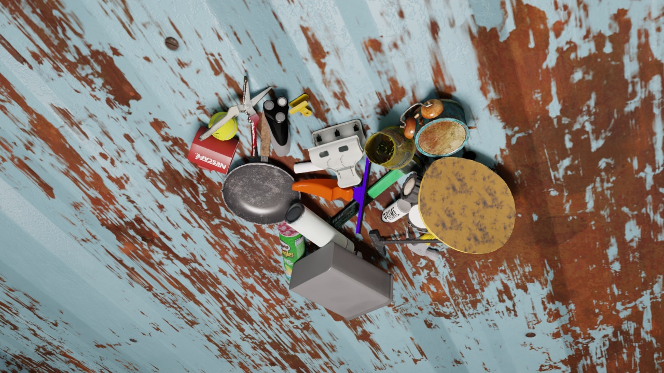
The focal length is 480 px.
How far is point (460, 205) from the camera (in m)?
1.03
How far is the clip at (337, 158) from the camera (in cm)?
107.9
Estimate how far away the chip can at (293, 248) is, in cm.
137.5
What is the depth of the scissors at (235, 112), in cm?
105.9
